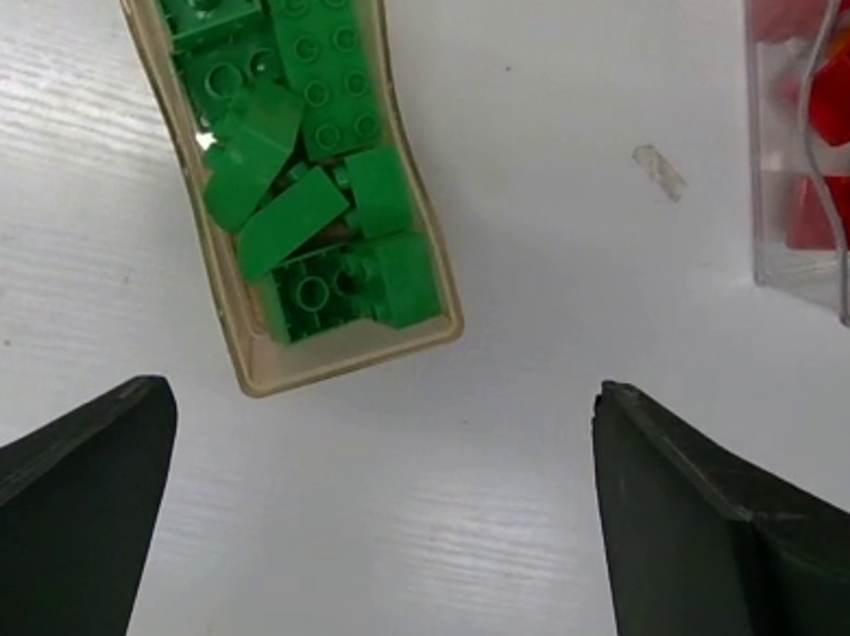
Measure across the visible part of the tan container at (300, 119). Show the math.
Real size: about 8.0 cm
Opposite edges: (176, 156), (394, 92)
Size in the image = sqrt((394 - 176)^2 + (156 - 92)^2) = 227 px
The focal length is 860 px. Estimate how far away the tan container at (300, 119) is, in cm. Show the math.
Depth = focal length * real size / size in the image = 860 * 8.0 / 227 = 30.3 cm
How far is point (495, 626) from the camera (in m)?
0.401
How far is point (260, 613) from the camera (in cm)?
37.8
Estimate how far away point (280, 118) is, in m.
0.292
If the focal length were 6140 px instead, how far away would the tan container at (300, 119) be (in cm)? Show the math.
Depth = focal length * real size / size in the image = 6140 * 8.0 / 227 = 216.4 cm
